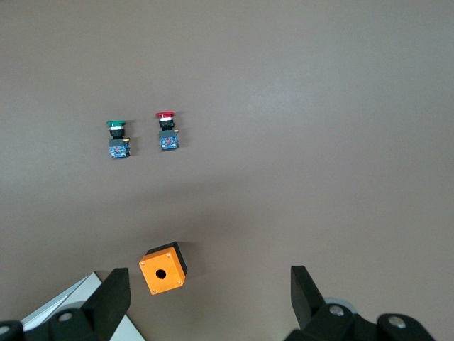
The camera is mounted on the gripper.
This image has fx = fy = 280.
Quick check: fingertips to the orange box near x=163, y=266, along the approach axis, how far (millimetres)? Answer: 390
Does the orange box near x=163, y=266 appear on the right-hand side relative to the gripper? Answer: No.
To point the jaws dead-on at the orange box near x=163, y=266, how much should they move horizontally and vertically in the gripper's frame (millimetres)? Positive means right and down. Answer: [-122, 185]
